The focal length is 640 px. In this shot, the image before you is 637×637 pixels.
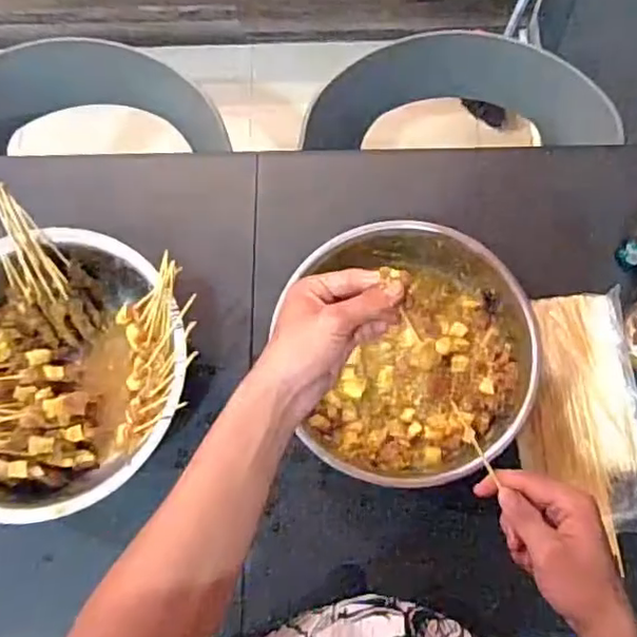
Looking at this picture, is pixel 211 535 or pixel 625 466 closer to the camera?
pixel 211 535

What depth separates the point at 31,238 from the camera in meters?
0.71

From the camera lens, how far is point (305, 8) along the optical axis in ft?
5.33

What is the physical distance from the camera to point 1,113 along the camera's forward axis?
0.95 metres

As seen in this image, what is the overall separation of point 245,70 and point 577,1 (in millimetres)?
881

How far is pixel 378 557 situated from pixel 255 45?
144.7cm

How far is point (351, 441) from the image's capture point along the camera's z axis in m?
0.71

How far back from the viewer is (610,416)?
0.71 meters

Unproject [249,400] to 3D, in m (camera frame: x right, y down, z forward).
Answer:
(-0.046, 0.055, 0.441)

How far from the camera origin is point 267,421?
0.44m

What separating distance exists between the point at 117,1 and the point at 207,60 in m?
0.26

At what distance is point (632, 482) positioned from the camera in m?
0.69

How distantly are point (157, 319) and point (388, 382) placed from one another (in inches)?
10.40

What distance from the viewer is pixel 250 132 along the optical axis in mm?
1750

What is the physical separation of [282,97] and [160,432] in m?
1.31

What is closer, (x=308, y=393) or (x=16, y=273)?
(x=308, y=393)

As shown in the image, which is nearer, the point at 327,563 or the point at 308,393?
the point at 308,393

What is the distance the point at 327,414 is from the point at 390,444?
7.7 cm

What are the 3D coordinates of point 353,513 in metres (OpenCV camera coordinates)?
(0.044, 0.234, 0.779)

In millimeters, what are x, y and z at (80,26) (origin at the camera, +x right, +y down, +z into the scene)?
(-630, -778, 1738)

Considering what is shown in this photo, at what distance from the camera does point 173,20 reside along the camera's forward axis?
1706mm

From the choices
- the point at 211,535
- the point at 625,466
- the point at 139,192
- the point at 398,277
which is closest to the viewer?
the point at 211,535

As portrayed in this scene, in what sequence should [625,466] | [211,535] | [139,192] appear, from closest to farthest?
1. [211,535]
2. [625,466]
3. [139,192]
